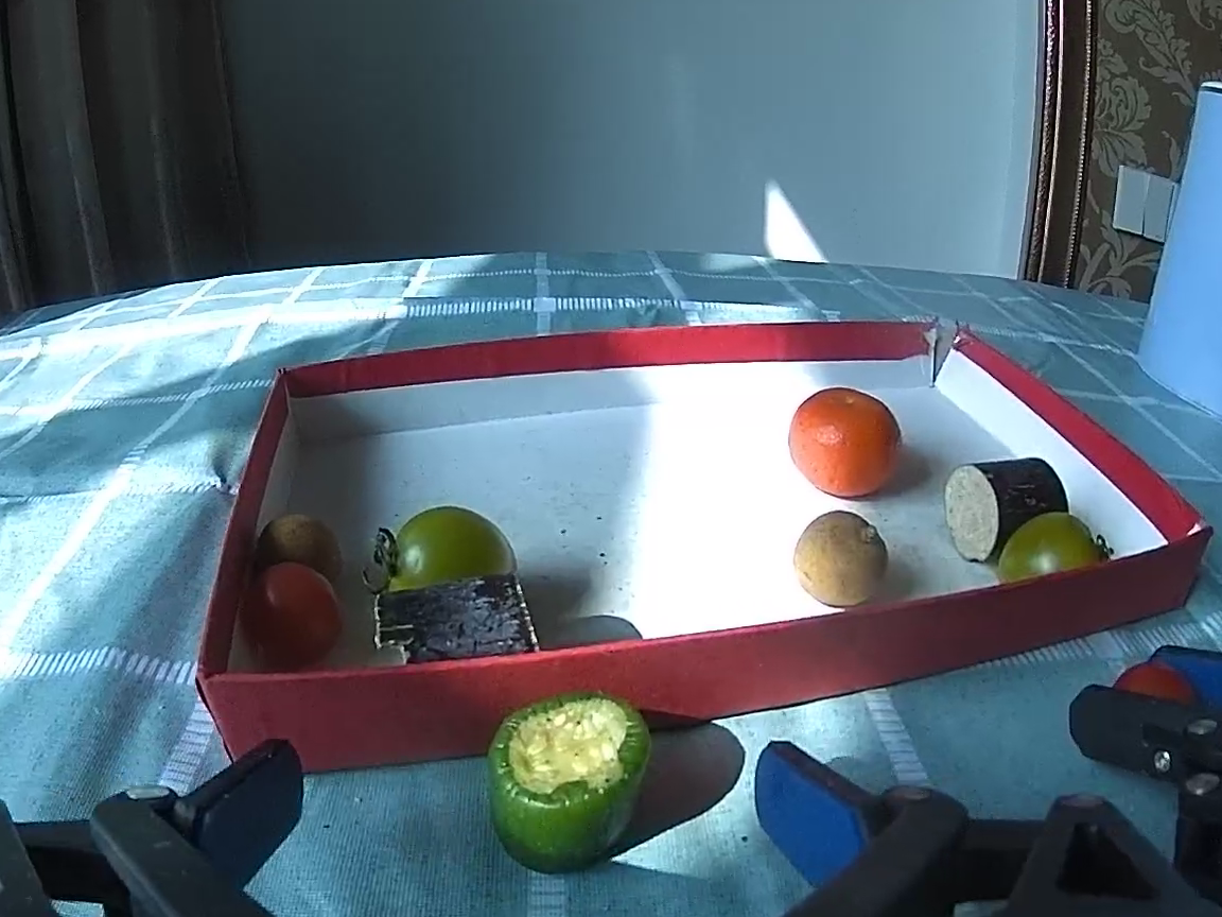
<question>Which way across the photo must the brown round fruit near 843,553 be dragged so that it reaches the green tomato near 1049,543? Answer right or left.</question>
<answer>Right</answer>
<question>Which way does the cut green fruit near 565,764 have to go in the picture to reach the green tomato near 1049,543? Up or down?</question>
<answer>Up</answer>
<question>Which direction, right or left, would a robot push the cut green fruit near 565,764 to get it to the brown round fruit near 843,553?</question>
<answer>Right</answer>
<question>In image coordinates, must the cut green fruit near 565,764 move up or down to reach the brown round fruit near 843,553?</question>
<answer>Up</answer>
